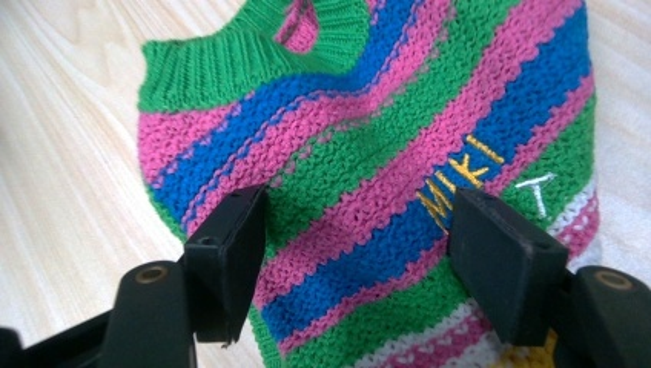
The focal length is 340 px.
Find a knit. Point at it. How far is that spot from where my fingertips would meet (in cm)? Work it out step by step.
Where the fingertips would meet: at (351, 203), depth ≈ 11.2 cm
Knit: at (372, 103), depth ≈ 10.9 cm
Ahead = object depth - fingertip depth = 10.9 - 11.2 = -0.3 cm
Right of the fingertips ≈ 0.7 cm
Down from the fingertips ≈ -3.3 cm
Total distance = √(ahead² + right² + down²) = √((-0.3)² + 0.7² + (-3.3)²) = 3.4 cm
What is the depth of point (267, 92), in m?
0.098
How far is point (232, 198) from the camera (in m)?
0.086
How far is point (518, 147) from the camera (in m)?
0.089
